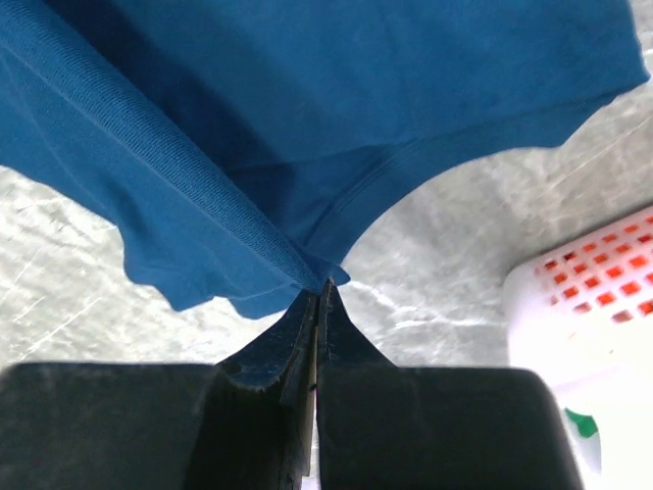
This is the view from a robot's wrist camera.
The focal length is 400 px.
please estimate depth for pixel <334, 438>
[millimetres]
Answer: Approximately 30 mm
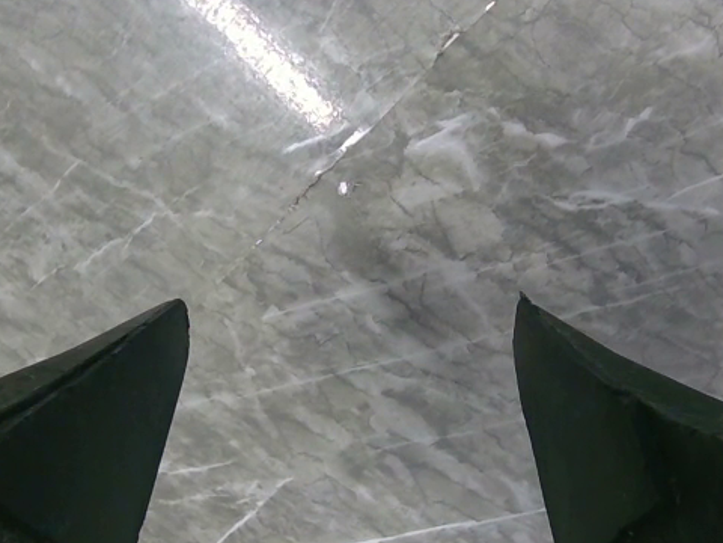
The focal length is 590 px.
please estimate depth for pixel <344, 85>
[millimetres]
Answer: Approximately 181 mm
